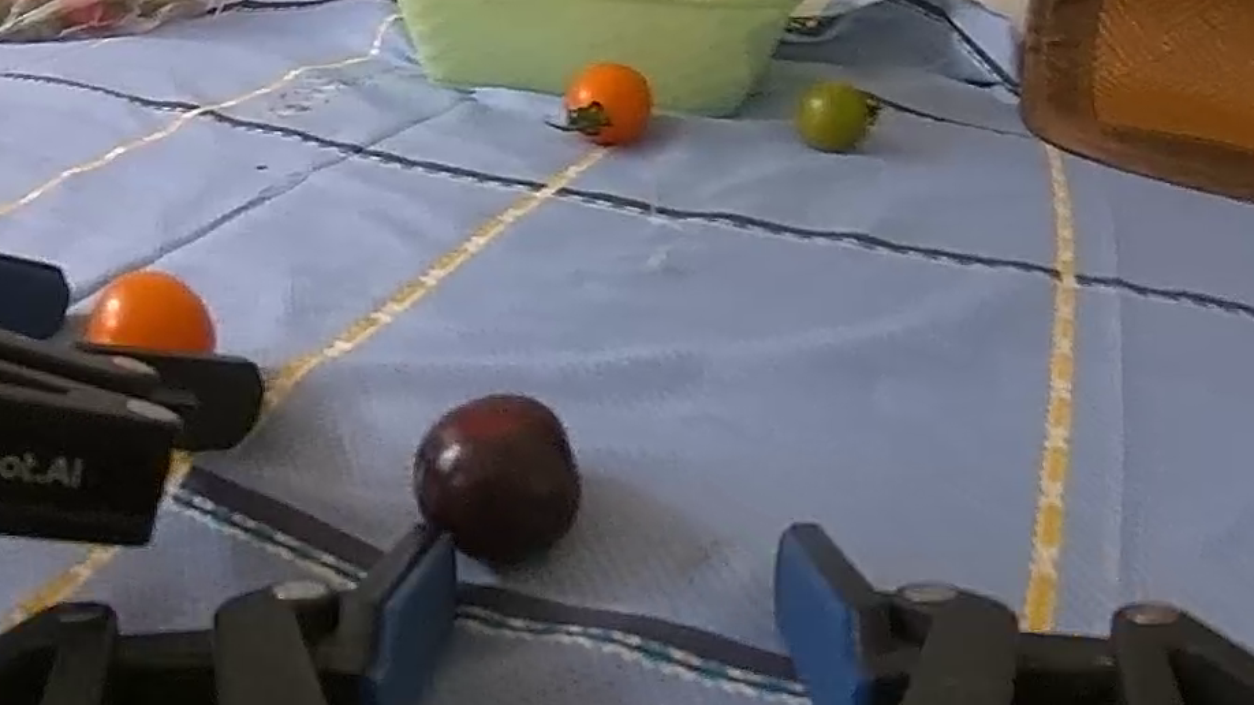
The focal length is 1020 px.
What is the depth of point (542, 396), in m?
0.210
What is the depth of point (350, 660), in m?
0.092
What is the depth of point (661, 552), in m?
0.171
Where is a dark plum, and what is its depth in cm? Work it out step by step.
Position in the image: (497, 480)
Edges: (464, 403), (528, 563)
Size in pixels = √((528 − 464)² + (563 − 403)²) = 172 px
True size ≈ 2.8 cm
Distance from the camera = focal length × true size / size in pixels = 1020 × 2.8 / 172 = 16.6 cm
